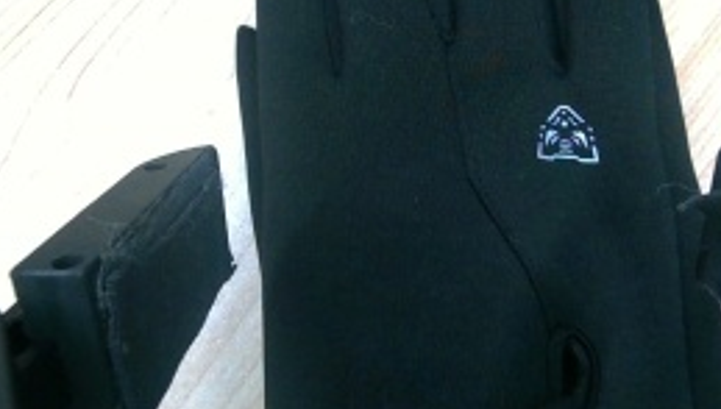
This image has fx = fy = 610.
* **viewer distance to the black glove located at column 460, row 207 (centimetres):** 12
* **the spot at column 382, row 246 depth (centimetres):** 12
